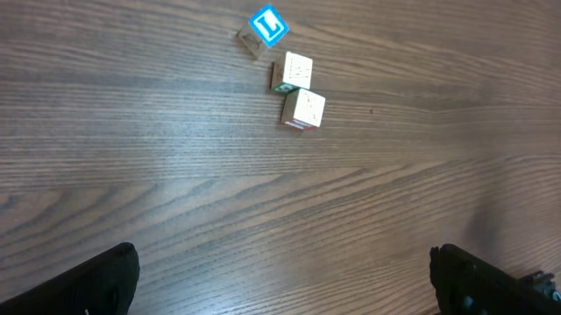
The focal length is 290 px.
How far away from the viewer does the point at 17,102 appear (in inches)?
8.01

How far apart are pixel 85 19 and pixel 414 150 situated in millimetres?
377

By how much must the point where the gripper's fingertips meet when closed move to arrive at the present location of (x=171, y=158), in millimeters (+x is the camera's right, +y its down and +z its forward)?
(-94, -33, 151)

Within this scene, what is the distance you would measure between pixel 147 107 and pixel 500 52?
0.547 meters

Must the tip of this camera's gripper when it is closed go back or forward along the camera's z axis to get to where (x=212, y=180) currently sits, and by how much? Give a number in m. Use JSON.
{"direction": "forward", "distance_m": 0.166}

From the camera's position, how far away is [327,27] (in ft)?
1.054

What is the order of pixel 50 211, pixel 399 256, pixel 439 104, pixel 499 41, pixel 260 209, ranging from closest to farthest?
1. pixel 50 211
2. pixel 260 209
3. pixel 399 256
4. pixel 439 104
5. pixel 499 41

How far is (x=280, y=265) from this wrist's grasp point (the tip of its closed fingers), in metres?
0.207

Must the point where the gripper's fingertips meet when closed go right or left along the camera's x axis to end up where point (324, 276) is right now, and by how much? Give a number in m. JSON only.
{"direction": "right", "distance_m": 0.048}

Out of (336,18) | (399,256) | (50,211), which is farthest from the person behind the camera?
(399,256)

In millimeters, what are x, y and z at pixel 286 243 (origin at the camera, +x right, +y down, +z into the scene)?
(5, 88, 291)

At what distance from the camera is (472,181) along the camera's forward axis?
0.427m

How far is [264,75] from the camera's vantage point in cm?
28.7

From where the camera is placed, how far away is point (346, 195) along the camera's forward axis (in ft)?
1.068

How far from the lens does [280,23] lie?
0.858ft

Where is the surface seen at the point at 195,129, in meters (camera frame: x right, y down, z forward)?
(-0.077, -0.026, 0.256)

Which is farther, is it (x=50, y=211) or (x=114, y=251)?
(x=50, y=211)

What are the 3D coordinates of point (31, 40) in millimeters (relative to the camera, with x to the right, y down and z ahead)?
(-184, -87, 208)

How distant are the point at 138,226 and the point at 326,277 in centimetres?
19.8

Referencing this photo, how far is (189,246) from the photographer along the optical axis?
25.1 cm

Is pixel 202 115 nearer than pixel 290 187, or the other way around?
pixel 202 115

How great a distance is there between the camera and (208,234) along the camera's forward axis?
0.847 feet

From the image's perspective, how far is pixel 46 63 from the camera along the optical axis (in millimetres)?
211

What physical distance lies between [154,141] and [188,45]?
9.2 cm

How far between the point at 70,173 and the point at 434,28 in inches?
18.27

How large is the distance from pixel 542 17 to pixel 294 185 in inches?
23.87

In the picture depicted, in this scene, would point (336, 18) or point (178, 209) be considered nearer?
point (178, 209)
